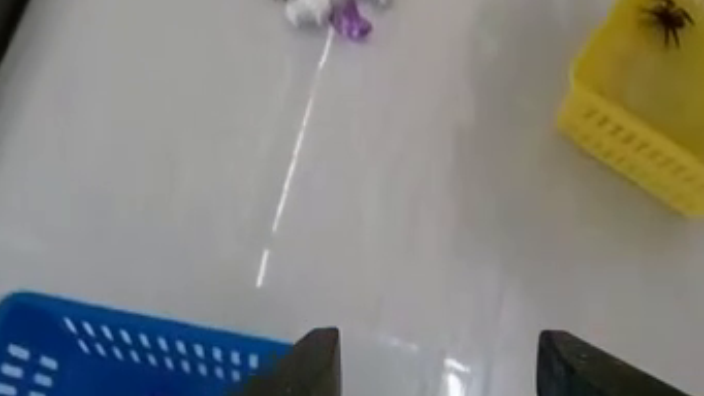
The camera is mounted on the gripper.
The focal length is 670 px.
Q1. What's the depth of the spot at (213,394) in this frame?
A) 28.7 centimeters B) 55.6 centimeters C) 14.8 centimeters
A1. A

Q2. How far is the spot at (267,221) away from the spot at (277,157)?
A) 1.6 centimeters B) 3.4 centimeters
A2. B

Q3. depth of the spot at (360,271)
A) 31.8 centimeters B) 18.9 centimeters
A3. A

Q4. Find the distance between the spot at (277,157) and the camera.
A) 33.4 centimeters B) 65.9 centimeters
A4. A

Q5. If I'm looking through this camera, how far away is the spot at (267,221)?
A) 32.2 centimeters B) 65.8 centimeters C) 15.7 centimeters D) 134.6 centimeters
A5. A

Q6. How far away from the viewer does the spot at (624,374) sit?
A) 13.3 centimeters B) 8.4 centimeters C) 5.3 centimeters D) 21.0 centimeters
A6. B

